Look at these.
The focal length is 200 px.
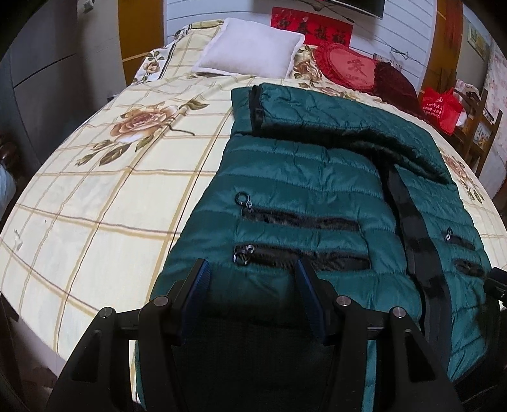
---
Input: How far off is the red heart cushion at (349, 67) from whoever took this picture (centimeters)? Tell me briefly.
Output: It's roughly 81.8 centimeters from the lens.
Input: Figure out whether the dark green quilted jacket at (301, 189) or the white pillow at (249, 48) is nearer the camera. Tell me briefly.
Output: Going with the dark green quilted jacket.
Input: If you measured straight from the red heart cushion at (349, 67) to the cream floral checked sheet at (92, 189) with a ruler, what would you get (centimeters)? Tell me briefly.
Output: Estimated: 124.6 centimeters.
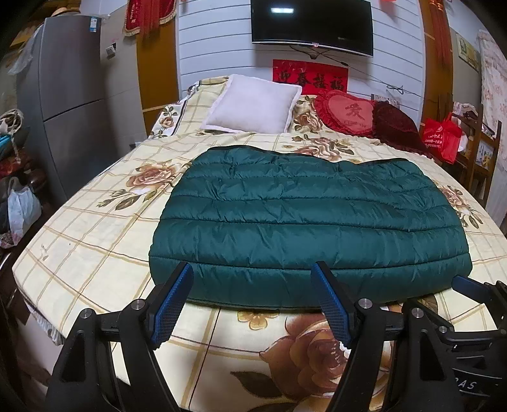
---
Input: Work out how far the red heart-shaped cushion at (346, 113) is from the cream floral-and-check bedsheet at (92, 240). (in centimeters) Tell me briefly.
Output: Estimated: 128.5 centimeters.
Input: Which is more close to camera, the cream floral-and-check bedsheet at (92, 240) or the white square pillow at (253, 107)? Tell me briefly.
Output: Looks like the cream floral-and-check bedsheet.
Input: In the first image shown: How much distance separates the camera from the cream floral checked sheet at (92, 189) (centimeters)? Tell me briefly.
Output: I'd say 22.2 centimeters.
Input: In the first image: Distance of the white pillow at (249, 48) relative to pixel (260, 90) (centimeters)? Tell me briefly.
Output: It's about 59.6 centimeters.
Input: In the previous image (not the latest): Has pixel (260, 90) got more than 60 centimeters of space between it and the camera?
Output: no
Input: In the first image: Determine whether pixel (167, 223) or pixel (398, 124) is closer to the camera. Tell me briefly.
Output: pixel (167, 223)
